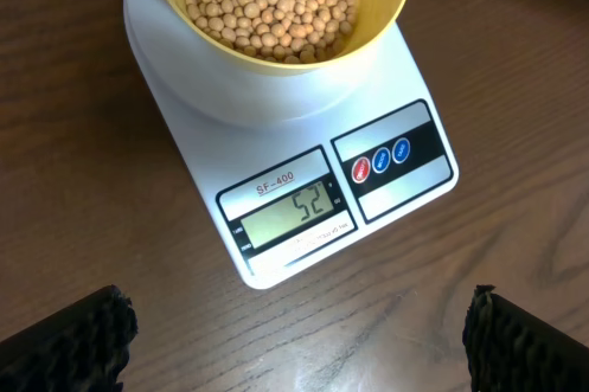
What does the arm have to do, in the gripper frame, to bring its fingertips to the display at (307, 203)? Right: 0.1 in, down: 1.6 in, forward: 4.9 in.
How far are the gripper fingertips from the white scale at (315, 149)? 5.5 in.
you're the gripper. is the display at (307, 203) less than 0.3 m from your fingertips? Yes.
